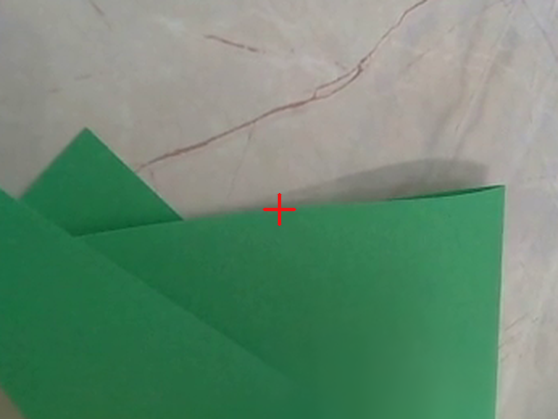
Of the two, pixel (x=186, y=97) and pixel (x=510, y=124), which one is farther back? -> pixel (x=510, y=124)
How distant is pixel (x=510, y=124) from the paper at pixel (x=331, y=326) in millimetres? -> 45 millimetres
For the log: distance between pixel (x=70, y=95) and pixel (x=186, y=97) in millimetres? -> 13 millimetres
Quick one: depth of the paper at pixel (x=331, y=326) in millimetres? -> 89 millimetres
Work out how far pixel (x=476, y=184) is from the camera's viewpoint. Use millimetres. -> 101 millimetres
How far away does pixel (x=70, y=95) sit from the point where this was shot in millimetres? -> 70 millimetres
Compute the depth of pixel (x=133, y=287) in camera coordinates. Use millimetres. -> 74 millimetres
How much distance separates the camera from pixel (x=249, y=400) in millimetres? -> 84 millimetres
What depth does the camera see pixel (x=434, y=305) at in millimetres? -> 98 millimetres
